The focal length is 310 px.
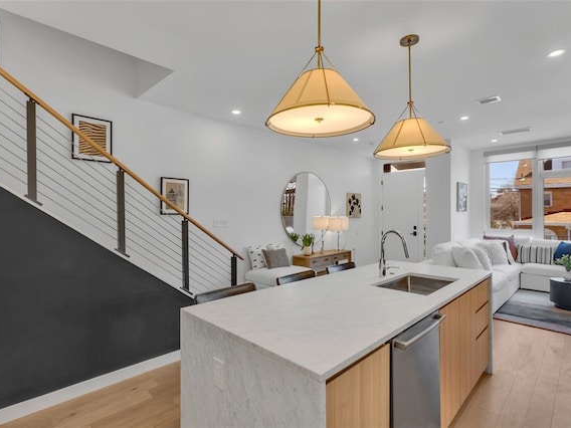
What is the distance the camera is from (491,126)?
5043 mm

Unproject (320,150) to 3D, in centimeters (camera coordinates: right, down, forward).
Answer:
(66, -123, 604)

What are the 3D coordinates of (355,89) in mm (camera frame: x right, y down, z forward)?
(770, -1375, 3467)

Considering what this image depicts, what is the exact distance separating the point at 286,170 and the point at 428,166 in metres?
3.00

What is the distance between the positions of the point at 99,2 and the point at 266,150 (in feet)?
10.5

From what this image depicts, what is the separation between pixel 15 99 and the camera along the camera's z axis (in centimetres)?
276

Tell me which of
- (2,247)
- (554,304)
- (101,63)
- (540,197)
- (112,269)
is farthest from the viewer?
(540,197)

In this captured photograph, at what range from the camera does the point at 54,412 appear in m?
2.20

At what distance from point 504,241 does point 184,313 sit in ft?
20.4

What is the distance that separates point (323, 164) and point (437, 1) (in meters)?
4.08

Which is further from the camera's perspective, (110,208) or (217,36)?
(110,208)

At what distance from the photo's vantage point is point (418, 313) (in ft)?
5.20

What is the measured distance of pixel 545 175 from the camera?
628 centimetres

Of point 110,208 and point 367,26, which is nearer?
point 367,26

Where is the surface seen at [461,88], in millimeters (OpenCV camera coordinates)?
(1951, -1387, 3501)

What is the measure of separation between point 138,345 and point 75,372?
475 millimetres

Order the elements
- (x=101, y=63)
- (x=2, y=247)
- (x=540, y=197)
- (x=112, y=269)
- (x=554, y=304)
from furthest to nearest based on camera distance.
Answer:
1. (x=540, y=197)
2. (x=554, y=304)
3. (x=101, y=63)
4. (x=112, y=269)
5. (x=2, y=247)

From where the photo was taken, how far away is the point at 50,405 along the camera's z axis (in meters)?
2.26

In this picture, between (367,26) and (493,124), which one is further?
(493,124)

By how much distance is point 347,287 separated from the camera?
2.14m

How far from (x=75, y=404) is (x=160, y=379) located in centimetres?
61

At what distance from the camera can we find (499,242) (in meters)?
5.64

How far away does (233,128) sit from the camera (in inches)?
180
